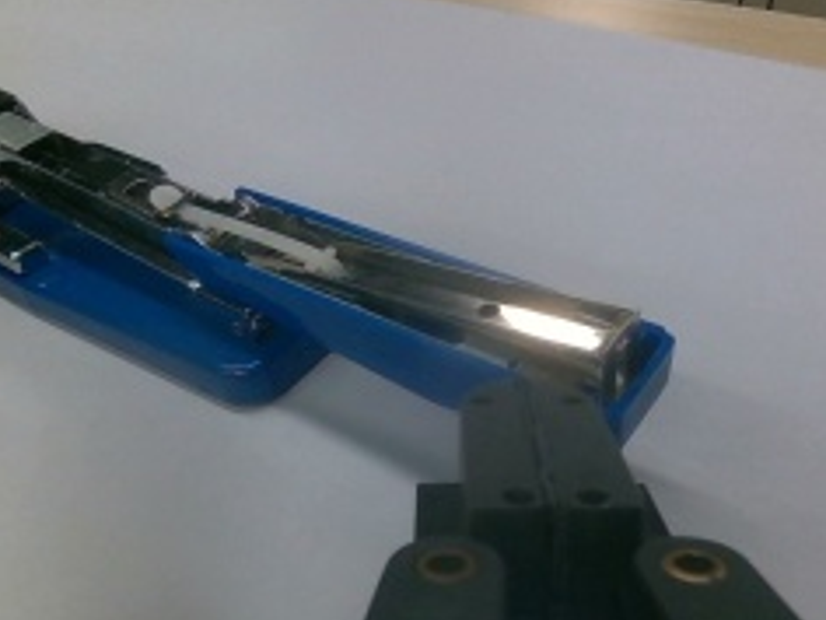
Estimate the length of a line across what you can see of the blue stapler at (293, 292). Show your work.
True size ≈ 4.5 cm
Edge pixels: (254, 404), (320, 216)
Apparent size = √((320 - 254)² + (404 - 216)²) = 199 px
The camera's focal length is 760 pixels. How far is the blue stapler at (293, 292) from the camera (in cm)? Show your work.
Depth = focal length · true size / apparent size = 760 · 4.5 / 199 = 17.2 cm
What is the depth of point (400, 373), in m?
0.15
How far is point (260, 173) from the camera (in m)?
0.25
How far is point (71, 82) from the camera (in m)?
0.32
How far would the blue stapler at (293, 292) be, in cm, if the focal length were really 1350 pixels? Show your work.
Depth = focal length · true size / apparent size = 1350 · 4.5 / 199 = 30.5 cm
